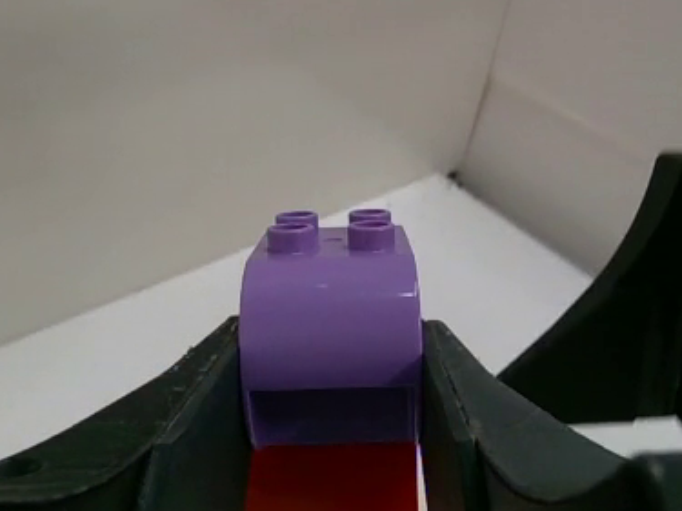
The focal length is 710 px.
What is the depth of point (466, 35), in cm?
84.4
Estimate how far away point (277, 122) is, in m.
0.715
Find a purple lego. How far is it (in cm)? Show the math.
Location: (330, 300)
Endpoints: (238, 331), (420, 323)
Size in pixels = sqrt((420 - 238)^2 + (331 - 323)^2) = 182 px
Physical size: about 3.2 cm
Depth = focal length * physical size / size in pixels = 710 * 3.2 / 182 = 12.5 cm
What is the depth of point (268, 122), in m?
0.704
